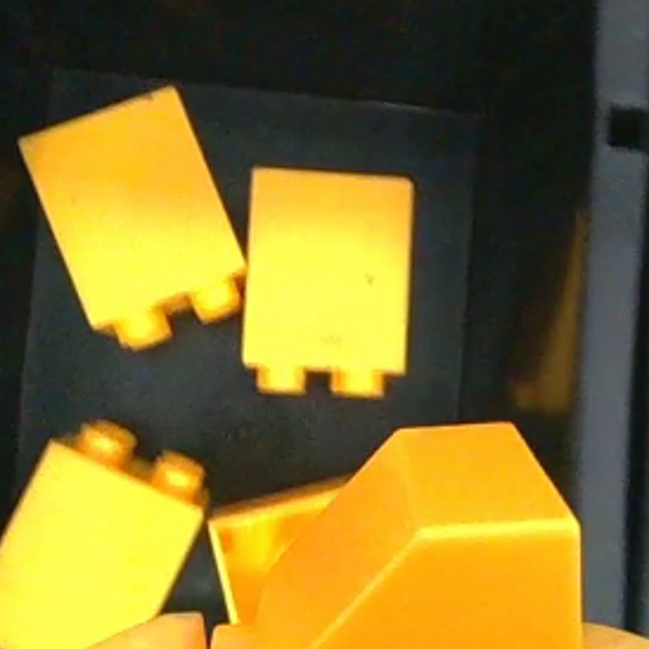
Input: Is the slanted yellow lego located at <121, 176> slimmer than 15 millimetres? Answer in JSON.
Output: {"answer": false}
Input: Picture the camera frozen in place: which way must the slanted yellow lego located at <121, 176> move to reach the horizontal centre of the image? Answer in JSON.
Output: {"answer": "right"}
